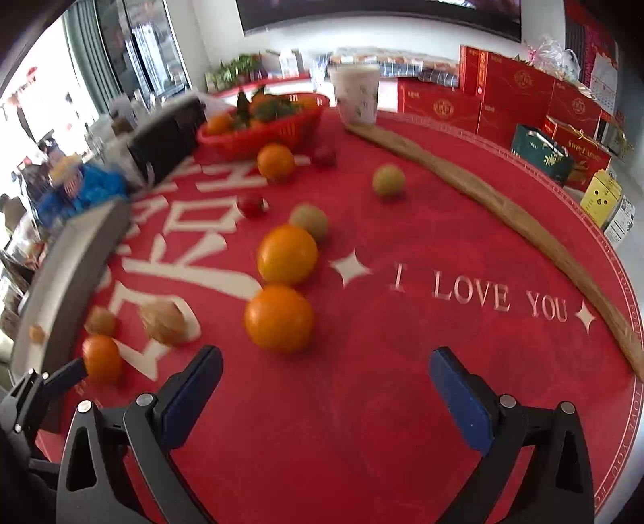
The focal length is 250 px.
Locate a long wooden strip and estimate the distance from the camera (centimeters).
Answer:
[503, 214], 16.1 centimeters

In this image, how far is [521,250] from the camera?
0.484 ft

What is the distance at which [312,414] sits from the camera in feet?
0.365

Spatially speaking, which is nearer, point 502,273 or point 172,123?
point 502,273

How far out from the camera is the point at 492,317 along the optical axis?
125mm

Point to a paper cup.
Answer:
(357, 97)

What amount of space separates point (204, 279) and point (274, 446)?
4.93 inches

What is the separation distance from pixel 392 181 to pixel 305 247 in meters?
0.093

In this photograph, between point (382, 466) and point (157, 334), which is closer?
point (382, 466)

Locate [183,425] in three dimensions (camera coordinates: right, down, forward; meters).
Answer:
(-0.050, 0.053, 0.066)

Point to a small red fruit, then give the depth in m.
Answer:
(252,205), 0.192 m

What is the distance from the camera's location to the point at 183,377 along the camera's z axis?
7.8 cm

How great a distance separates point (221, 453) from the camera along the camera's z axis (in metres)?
0.101

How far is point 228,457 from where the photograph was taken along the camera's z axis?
0.100 metres

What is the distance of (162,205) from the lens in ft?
0.821

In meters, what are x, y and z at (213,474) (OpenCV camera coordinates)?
(-0.061, 0.109, 0.093)

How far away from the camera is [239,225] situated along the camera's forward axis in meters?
0.200

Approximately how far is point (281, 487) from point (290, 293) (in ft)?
0.335

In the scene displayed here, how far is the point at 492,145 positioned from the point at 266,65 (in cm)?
182.2

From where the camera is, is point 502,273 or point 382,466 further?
point 502,273
